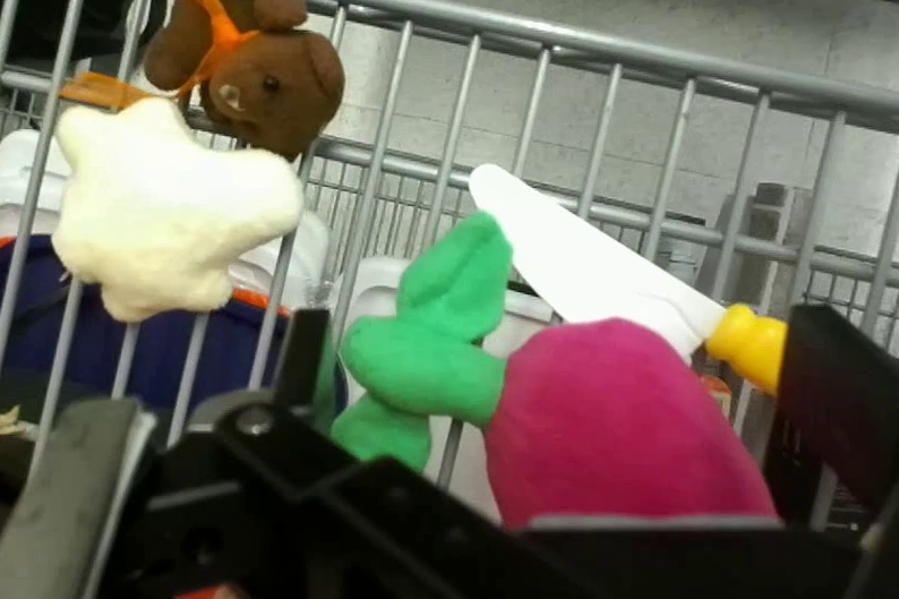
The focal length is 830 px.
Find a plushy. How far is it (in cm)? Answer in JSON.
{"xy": [174, 204], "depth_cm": 21.7}
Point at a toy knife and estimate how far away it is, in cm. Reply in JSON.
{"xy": [588, 275], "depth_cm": 22.6}
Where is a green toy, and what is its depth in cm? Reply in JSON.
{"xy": [417, 360], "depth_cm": 21.7}
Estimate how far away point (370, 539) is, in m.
0.089
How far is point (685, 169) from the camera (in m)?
0.935
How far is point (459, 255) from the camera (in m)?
0.226
